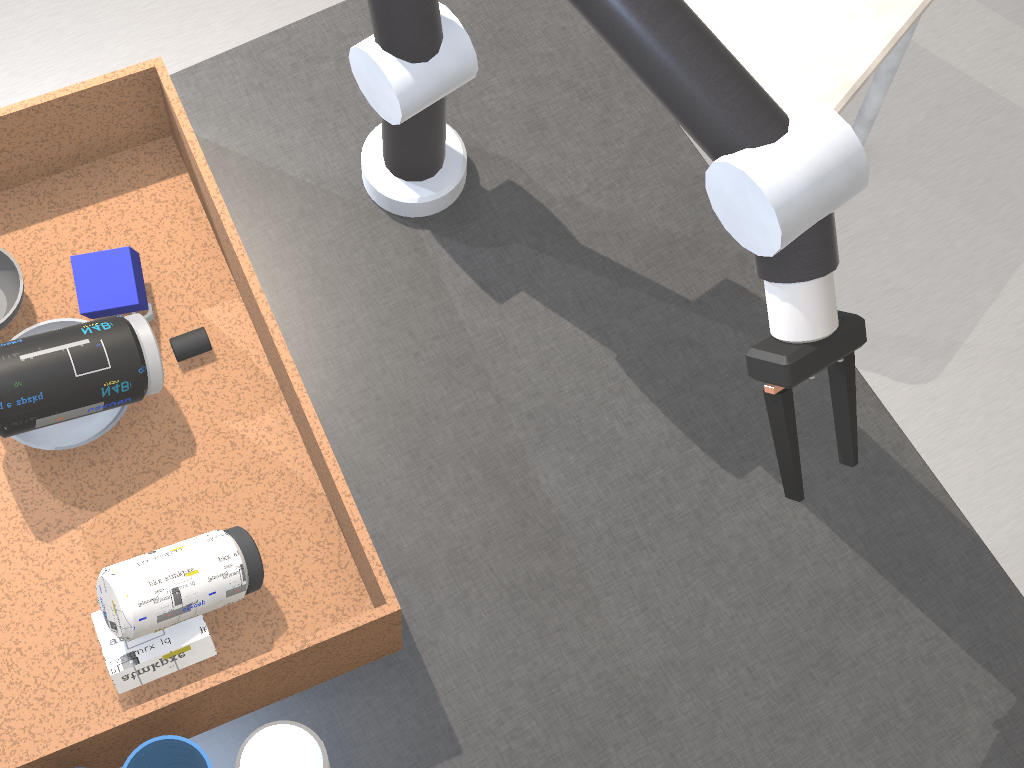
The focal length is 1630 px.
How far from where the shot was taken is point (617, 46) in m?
1.182

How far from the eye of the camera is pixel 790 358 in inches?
47.58

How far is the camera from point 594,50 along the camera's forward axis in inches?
68.67

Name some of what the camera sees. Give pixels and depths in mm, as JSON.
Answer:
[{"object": "block", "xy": [109, 282], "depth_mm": 1515}]

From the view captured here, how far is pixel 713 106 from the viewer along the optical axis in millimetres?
1165

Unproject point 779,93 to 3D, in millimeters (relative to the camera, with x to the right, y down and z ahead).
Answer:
(331, -360, 2021)

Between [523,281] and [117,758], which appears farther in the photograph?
[523,281]

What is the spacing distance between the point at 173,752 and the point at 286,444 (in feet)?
1.047

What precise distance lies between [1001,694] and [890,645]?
4.18 inches

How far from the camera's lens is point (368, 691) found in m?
1.438

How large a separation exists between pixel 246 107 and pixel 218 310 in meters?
0.240

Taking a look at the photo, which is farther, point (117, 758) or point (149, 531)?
point (149, 531)

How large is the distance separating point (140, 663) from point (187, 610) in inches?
2.33

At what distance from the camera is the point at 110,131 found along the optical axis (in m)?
1.620

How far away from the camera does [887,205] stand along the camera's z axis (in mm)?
2503

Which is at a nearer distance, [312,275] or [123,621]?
[123,621]

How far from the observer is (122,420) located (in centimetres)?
153.2

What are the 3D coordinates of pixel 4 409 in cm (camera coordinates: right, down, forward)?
(-43.5, 2.2, 139.9)
